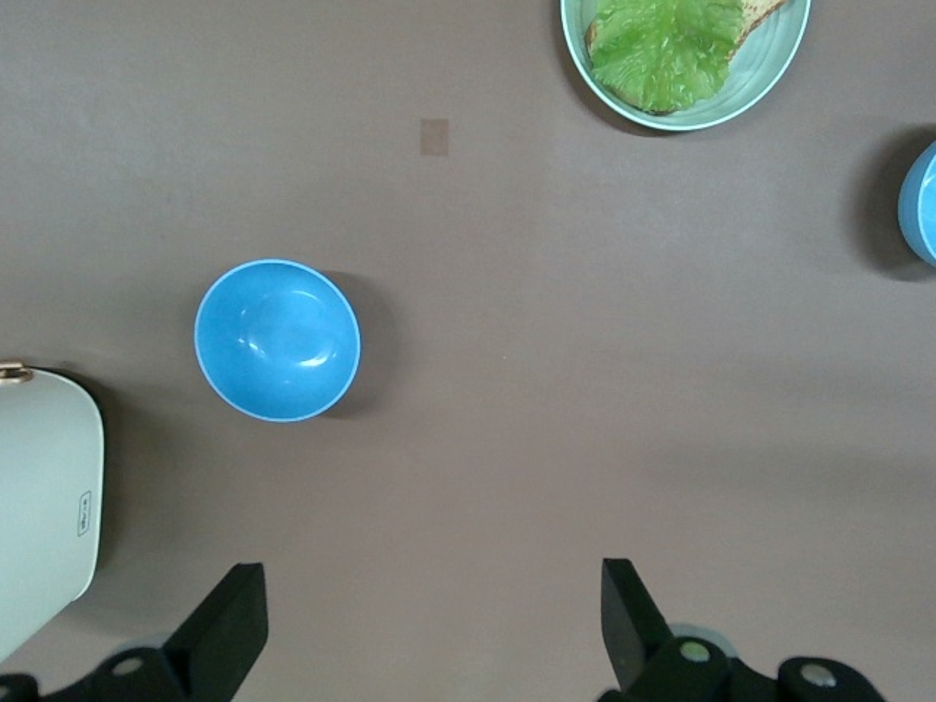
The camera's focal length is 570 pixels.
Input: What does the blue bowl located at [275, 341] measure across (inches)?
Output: 5.3
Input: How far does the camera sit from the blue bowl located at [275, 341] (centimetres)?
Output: 50.7
